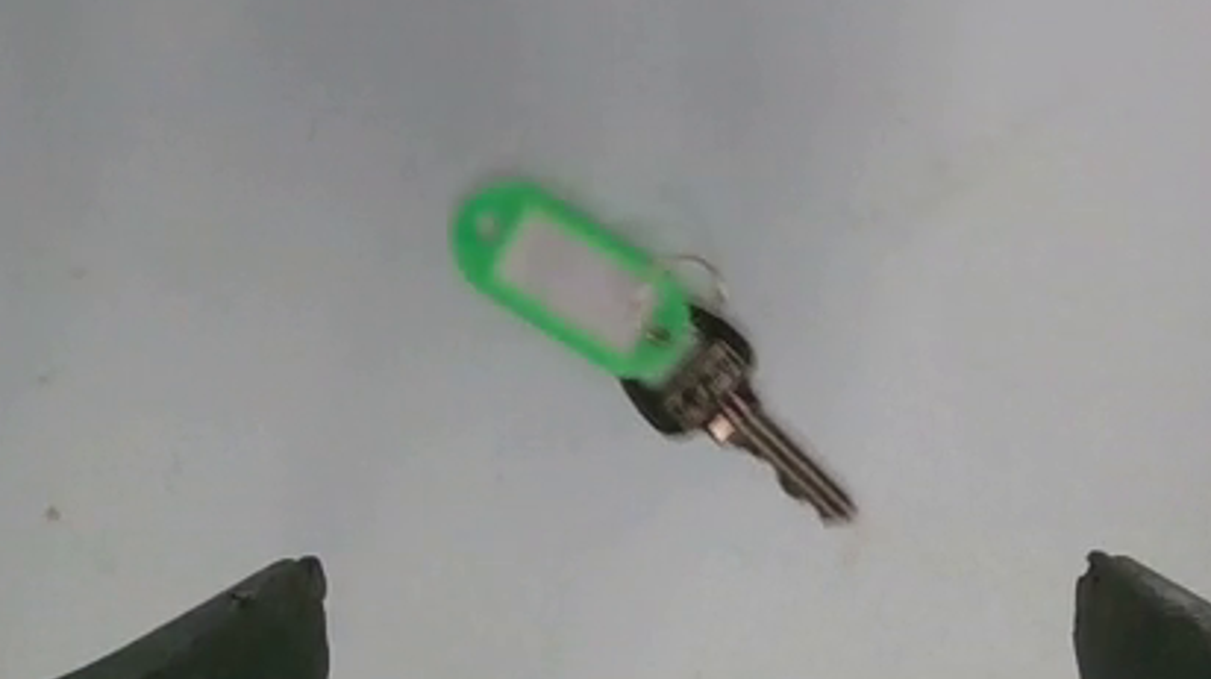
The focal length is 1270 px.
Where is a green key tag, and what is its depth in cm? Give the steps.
Location: (580, 280)
Endpoints: (459, 208), (689, 349)
Size in the image = √((689 − 459)² + (349 − 208)²) = 270 px
Actual size ≈ 5.1 cm
Depth = focal length × actual size ÷ size in the image = 1270 × 5.1 ÷ 270 = 24.0 cm
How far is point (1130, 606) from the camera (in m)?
0.132
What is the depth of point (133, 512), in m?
0.253
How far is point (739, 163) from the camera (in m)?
0.235
